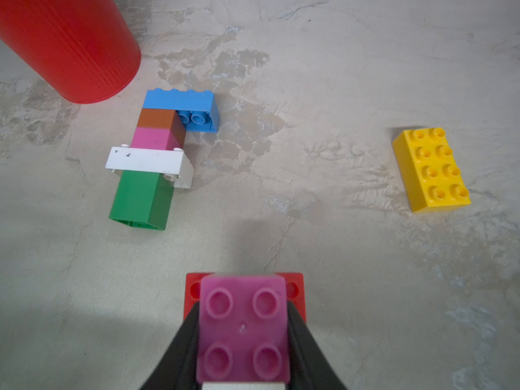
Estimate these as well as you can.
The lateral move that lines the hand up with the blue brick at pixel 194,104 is 4.6 centimetres to the left.
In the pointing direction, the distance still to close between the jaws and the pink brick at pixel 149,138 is 12.6 centimetres.
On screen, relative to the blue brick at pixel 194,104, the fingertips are lower.
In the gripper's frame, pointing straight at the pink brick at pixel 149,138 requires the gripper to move up.
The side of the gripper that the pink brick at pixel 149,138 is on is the left.
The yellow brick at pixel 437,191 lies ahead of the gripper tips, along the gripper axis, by 9.2 centimetres.
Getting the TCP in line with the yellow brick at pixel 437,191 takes 14.9 centimetres to the right and 1.3 centimetres up.
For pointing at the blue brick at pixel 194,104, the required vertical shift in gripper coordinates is up.
